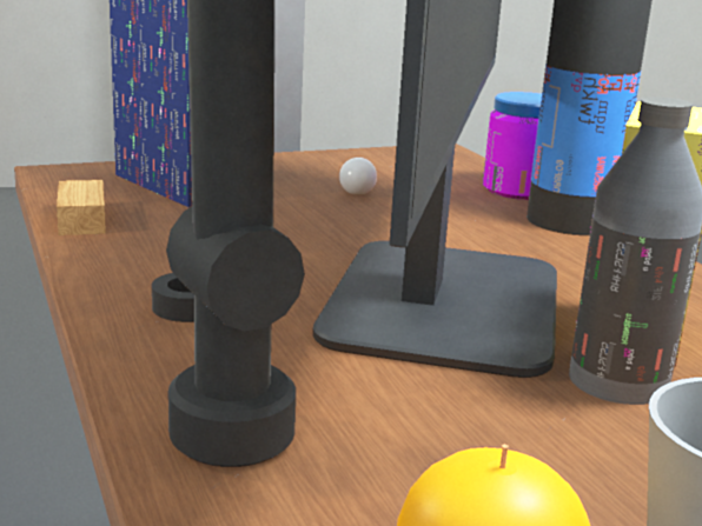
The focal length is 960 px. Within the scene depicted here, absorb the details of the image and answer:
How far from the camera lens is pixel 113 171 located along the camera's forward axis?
106.5cm

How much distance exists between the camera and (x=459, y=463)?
0.405 metres

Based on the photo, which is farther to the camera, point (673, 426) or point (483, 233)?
point (483, 233)

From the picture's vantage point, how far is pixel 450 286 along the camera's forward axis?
0.765 meters

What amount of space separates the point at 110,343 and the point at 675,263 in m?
0.375

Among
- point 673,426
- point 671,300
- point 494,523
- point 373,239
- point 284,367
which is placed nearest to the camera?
point 494,523

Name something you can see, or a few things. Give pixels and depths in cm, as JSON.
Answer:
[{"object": "monitor", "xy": [472, 287], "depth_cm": 76.5}, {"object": "jar", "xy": [511, 144], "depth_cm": 101.8}, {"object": "bottle", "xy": [640, 261], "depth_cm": 58.5}, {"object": "ball", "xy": [358, 175], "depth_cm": 100.0}]

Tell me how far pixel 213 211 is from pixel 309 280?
308 millimetres

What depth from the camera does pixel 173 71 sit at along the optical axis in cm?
92.2

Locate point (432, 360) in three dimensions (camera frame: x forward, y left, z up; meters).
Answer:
(0.651, -0.055, -0.066)

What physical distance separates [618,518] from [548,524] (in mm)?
139

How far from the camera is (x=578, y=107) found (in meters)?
0.894

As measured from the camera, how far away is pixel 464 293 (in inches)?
29.63

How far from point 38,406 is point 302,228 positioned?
1.730 meters

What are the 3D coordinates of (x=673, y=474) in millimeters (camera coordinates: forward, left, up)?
(403, -134, -88)

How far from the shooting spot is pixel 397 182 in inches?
16.80

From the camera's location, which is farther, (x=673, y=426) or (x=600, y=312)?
(x=600, y=312)

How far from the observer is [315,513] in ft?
1.602
